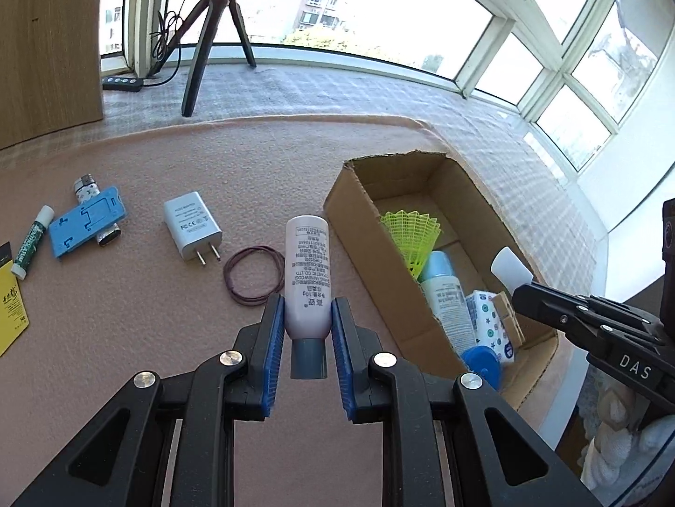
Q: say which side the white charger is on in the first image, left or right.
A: left
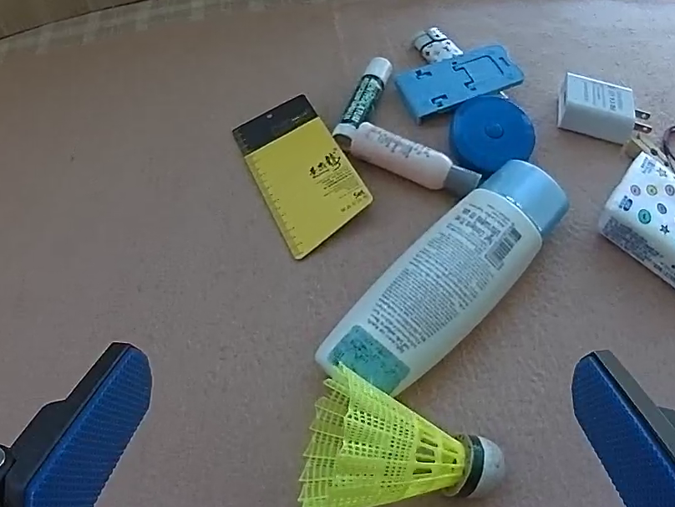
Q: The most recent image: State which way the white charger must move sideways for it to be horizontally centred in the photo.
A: left
